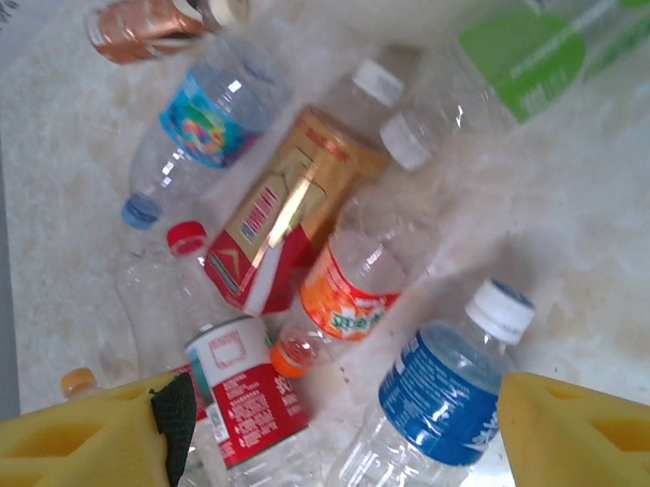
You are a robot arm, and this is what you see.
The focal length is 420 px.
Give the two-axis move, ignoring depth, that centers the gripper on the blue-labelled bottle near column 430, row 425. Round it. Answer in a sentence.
In the wrist camera view, aligning the jaws with the blue-labelled bottle near column 430, row 425 takes a move of 4 cm to the right and 10 cm down.
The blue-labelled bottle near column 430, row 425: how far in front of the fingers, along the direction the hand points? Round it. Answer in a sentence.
Along where the gripper points, the separation between its tips and the blue-labelled bottle near column 430, row 425 is 8 cm.
